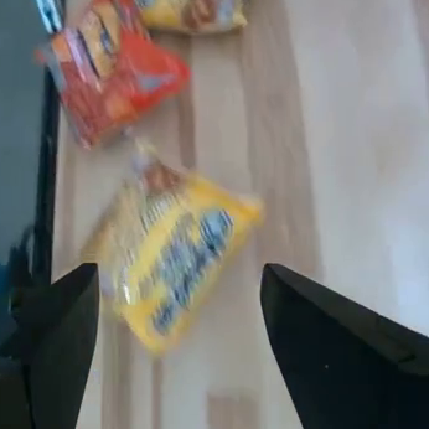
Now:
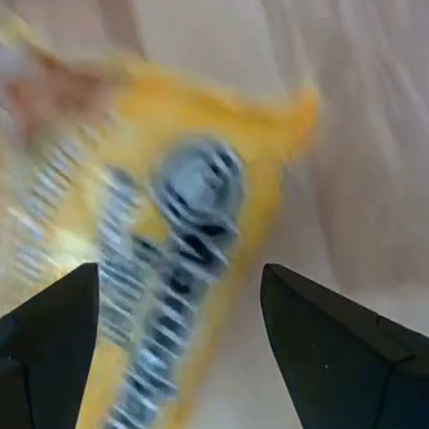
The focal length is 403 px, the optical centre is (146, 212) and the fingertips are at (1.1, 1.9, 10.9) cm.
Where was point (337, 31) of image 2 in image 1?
[272, 184]
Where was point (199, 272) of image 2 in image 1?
[210, 259]
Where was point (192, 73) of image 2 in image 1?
[217, 185]
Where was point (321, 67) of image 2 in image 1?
[265, 197]
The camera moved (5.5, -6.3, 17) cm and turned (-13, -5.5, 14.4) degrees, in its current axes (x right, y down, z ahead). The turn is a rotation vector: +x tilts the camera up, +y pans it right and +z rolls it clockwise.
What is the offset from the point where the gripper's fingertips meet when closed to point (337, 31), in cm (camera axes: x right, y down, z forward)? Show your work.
Match in image 1: (272, 184)
Lens distortion: small
Corrected for the turn = (272, 184) rotated by (13, 5.5, -14.4) degrees = (300, 48)
Shift in x = 300 - 337 = -37 px
Pixels from centre = 300 - 146 = 154 px
Depth = (focal length * move right - pixels from centre * move ahead) / shift = (403 * 5.5 - 154 * 17) / (-37) = (2216.5 - 2618) / (-37) = -401.5 / (-37) = 10.9 cm
Right of the camera = (x - centre x) * depth / focal length = (337 - 146) * 10.9 / 403 = 5.2 cm
Down from the camera = (y - centre y) * depth / focal length = (31 - 212) * 10.9 / 403 = -4.9 cm
From the fingertips = (right, down, depth) - fingertips = (5.2, -4.9, 10.9) - (1.1, 1.9, 10.9) = (4.1, -6.8, 0.0) cm
Between the fingers? no
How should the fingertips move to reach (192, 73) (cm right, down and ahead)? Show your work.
Match in image 1: (217, 185)
Lens distortion: small
Corrected for the turn = (217, 185) rotated by (13, 5.5, -14.4) degrees = (240, 66)
Shift in x = 240 - 192 = 48 px
Pixels from centre = 240 - 146 = 94 px
Depth = (focal length * move right - pixels from centre * move ahead) / shift = (403 * 5.5 - 94 * 17) / 48 = (2216.5 - 1598) / 48 = 618.5 / 48 = 12.9 cm
Right of the camera = (x - centre x) * depth / focal length = (192 - 146) * 12.9 / 403 = 1.5 cm
Down from the camera = (y - centre y) * depth / focal length = (73 - 212) * 12.9 / 403 = -4.4 cm
From the fingertips = (right, down, depth) - fingertips = (1.5, -4.4, 12.9) - (1.1, 1.9, 10.9) = (0.4, -6.3, 2.0) cm
Between the fingers? no
